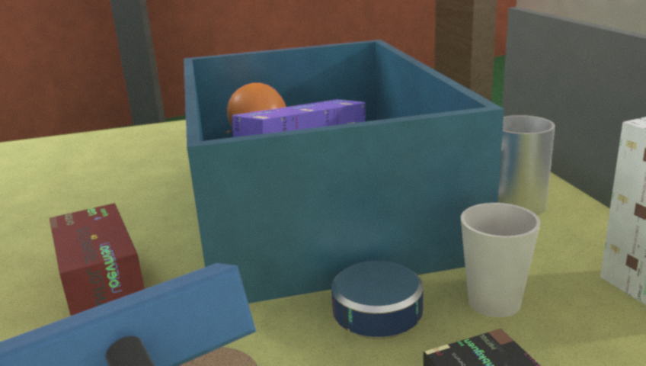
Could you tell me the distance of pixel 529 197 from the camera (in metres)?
0.733

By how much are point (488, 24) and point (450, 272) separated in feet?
5.473

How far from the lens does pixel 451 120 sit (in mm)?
579

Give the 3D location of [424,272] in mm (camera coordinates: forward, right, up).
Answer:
(639, 106, -94)

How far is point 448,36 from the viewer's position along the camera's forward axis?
230.1 centimetres

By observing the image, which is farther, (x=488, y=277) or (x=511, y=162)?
(x=511, y=162)

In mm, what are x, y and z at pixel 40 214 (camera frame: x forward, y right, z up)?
(827, -382, -43)

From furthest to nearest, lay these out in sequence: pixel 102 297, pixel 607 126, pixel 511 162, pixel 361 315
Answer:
pixel 607 126 > pixel 511 162 > pixel 102 297 > pixel 361 315

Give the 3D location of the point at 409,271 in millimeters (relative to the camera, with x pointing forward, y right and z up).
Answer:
(581, 82, -84)

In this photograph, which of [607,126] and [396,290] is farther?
[607,126]

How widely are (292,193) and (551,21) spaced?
80.2cm

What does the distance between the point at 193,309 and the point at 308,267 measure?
0.403 meters

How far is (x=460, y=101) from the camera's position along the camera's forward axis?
654 millimetres

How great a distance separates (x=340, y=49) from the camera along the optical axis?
92.7 centimetres

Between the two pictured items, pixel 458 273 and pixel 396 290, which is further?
pixel 458 273

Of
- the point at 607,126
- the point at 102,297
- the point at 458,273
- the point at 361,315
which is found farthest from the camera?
the point at 607,126

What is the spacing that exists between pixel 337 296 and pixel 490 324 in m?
0.142

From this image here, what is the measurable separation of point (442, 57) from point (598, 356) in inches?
78.09

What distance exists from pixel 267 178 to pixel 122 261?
16.0 cm

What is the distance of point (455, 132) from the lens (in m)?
0.584

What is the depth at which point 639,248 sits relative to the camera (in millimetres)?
562

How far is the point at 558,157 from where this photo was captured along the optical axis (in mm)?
1191

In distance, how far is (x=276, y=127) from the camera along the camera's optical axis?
676 mm
